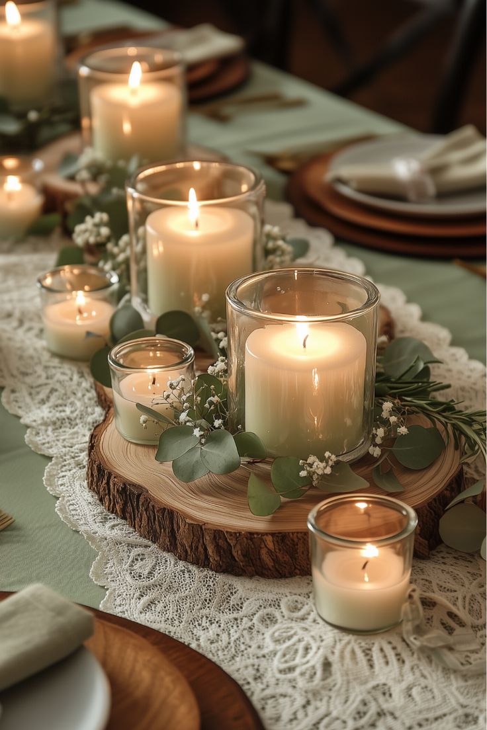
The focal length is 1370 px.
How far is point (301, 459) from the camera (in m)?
0.928
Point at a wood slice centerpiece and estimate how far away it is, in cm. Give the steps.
Position in the image: (225, 505)
Edges: (90, 488), (441, 514)
Apparent size = sqrt((441 - 90)^2 + (514 - 488)^2) = 352 px
Real size: about 23.5 cm
Depth = focal length * real size / apparent size = 1370 * 23.5 / 352 = 91.5 cm
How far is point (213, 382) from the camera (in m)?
0.980
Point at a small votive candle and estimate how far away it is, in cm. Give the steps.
Position in the image: (361, 560)
Edges: (360, 631), (362, 494)
Apparent size = sqrt((362 - 360)^2 + (631 - 494)^2) = 137 px
Real size: about 8.3 cm
Depth = focal length * real size / apparent size = 1370 * 8.3 / 137 = 83.0 cm
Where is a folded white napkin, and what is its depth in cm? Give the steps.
Position in the image: (202, 43)
Edges: (161, 41), (244, 44)
Apparent size = sqrt((244 - 161)^2 + (44 - 41)^2) = 83 px
Real size: about 10.5 cm
Depth = focal length * real size / apparent size = 1370 * 10.5 / 83 = 173.3 cm
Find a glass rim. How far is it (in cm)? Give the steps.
Position in the image: (310, 317)
Edges: (225, 295), (379, 294)
Apparent size = sqrt((379 - 225)^2 + (295 - 294)^2) = 154 px
Real size: about 10.4 cm
Depth = focal length * real size / apparent size = 1370 * 10.4 / 154 = 92.5 cm
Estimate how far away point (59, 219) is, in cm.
139.3
